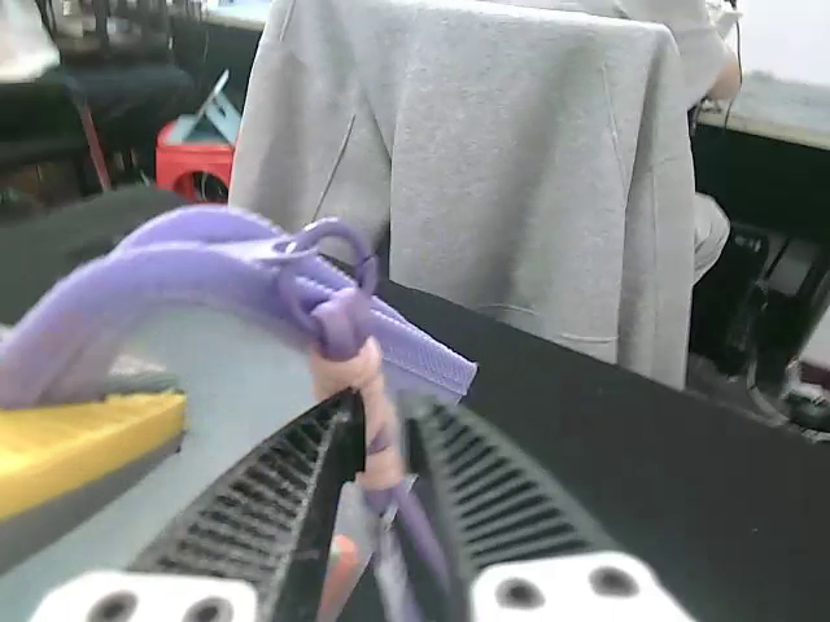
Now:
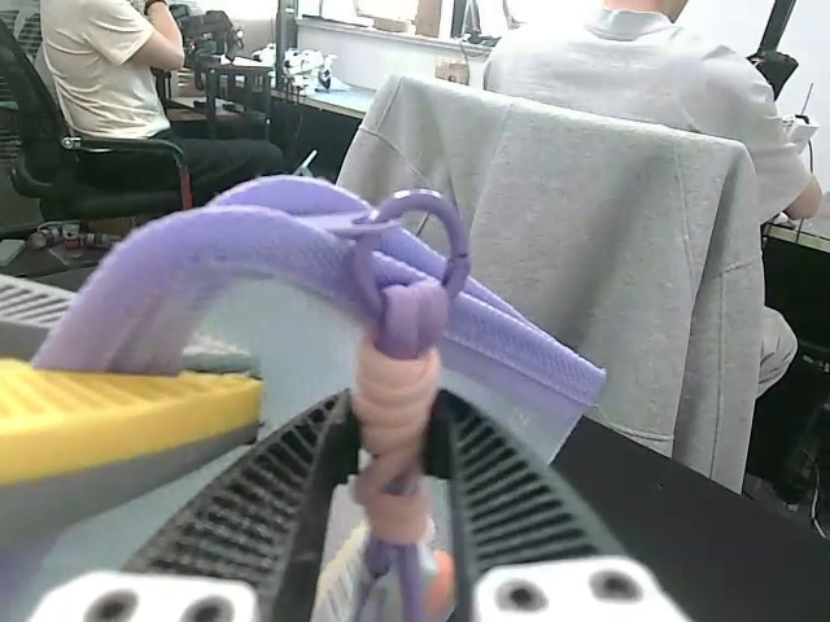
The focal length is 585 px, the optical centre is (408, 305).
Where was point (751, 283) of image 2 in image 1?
[681, 175]
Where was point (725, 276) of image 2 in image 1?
[655, 171]
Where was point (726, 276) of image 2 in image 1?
[656, 171]
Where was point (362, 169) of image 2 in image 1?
[271, 89]
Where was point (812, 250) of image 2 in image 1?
[739, 134]
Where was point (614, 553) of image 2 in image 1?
on the gripper
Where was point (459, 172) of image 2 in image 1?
[374, 85]
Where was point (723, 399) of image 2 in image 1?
[659, 295]
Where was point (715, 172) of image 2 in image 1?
[639, 62]
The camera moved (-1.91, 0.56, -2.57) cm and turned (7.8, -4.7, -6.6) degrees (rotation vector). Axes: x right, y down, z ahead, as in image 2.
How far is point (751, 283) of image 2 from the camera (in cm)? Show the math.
Match in image 1: (681, 175)
Lens distortion: small
Without the rotation = (681, 175) rotated by (-7.8, 4.7, 6.6) degrees = (746, 288)
Parallax in x = 746 - 751 = -5 px, too small to triangulate
Depth by eye ~ 56.1 cm
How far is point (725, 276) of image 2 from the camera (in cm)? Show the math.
Match in image 1: (655, 171)
Lens distortion: small
Without the rotation = (655, 171) rotated by (-7.8, 4.7, 6.6) degrees = (718, 281)
Parallax in x = 718 - 725 = -7 px, too small to triangulate
Depth by eye ~ 55.6 cm
